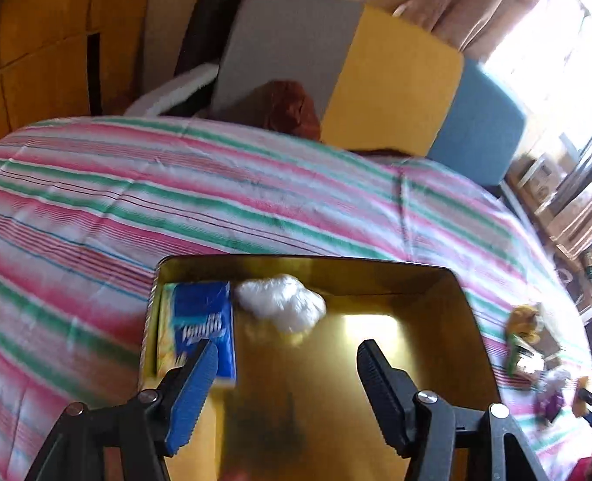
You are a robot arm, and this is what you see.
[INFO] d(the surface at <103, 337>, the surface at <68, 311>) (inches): 1.9
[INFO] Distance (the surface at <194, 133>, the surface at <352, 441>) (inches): 16.7
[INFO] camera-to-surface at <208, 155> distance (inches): 13.3
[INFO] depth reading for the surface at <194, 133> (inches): 14.2
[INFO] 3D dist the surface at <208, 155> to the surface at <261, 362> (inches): 10.8
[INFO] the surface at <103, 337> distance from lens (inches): 6.4
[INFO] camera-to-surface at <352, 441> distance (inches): 6.4
